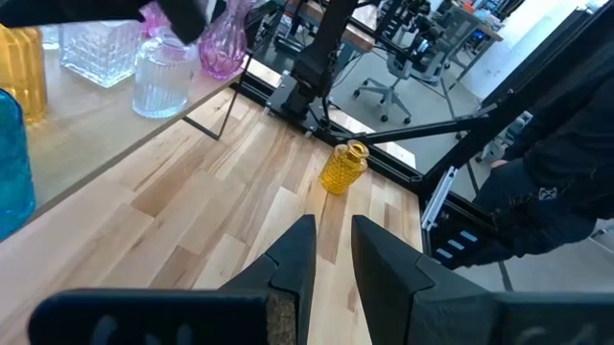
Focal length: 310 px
Measure how much further back the surface at 429,117 is relative to the surface at 113,219.
(A) 339 cm (B) 699 cm
A
From the camera's point of view, which is nearer: the surface at 385,30 or the surface at 274,75?
(A) the surface at 385,30 (B) the surface at 274,75
B
How far is the surface at 463,107 from me, looking through this camera?
(A) 880 cm (B) 1700 cm (C) 3286 cm (D) 455 cm
D
I need the actual distance from the surface at 463,107 to the surface at 492,82, not the on-screen one.
(A) 22 cm (B) 37 cm (C) 62 cm (D) 103 cm
D
Next, the distance between the surface at 365,82 and the surface at 113,219.
(A) 340 cm (B) 537 cm
A
Where along the depth axis is the surface at 365,82, counting from the camera?
(A) 226 cm (B) 146 cm (C) 348 cm (D) 537 cm
C
How much distance separates the camera from the surface at 492,82?
(A) 506 cm (B) 339 cm
A
